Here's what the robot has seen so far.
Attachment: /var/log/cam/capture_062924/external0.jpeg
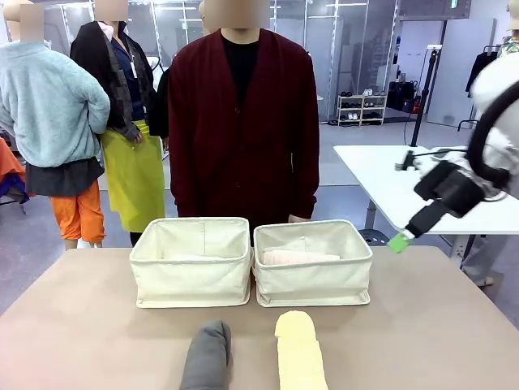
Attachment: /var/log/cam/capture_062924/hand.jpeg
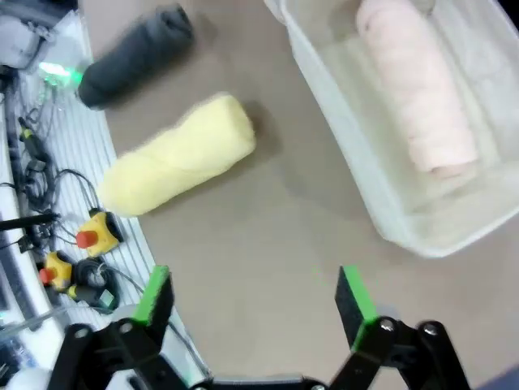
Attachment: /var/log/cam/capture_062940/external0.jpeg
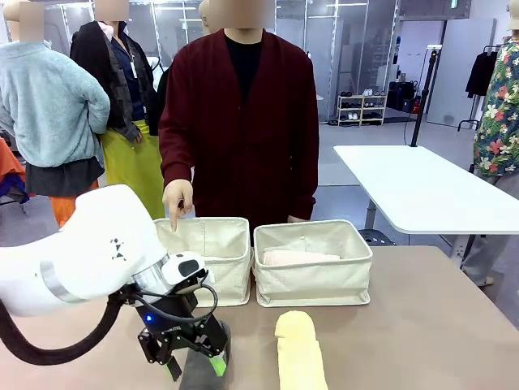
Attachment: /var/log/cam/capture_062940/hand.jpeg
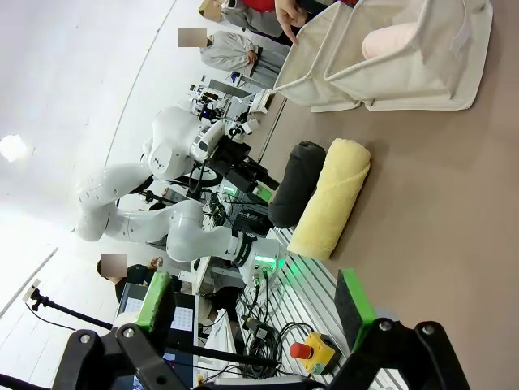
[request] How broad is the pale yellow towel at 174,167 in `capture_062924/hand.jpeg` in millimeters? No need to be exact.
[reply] Best guess: 80 mm.
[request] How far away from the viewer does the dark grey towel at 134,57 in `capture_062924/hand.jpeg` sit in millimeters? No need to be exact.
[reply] It's about 342 mm away.
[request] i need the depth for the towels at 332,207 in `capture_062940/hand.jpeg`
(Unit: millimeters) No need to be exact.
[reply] Its depth is about 485 mm.
